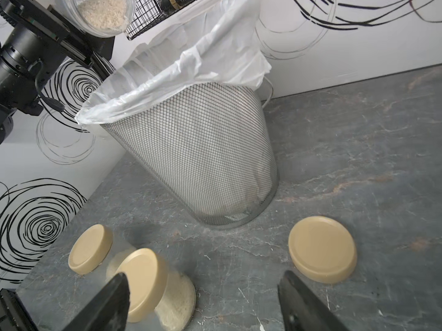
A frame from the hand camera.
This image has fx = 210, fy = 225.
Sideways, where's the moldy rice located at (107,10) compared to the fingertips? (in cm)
left: 12.3 cm
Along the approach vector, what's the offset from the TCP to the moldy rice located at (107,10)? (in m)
0.244 m
